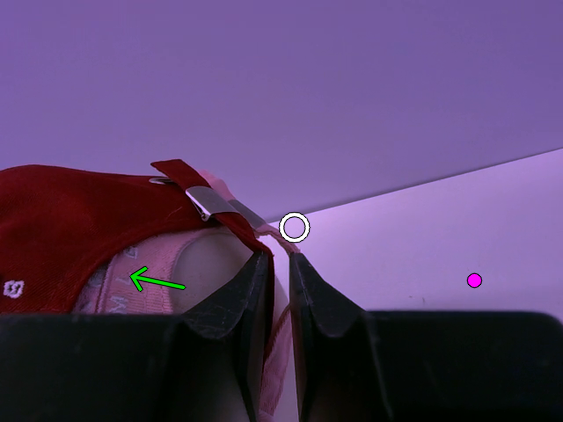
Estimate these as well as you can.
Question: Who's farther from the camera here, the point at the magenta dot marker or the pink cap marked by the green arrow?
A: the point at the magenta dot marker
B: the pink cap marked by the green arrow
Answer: A: the point at the magenta dot marker

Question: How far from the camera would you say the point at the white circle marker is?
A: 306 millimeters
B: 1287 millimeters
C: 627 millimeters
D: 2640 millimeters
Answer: C: 627 millimeters

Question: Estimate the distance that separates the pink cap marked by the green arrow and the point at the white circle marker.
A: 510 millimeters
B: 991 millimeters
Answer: A: 510 millimeters

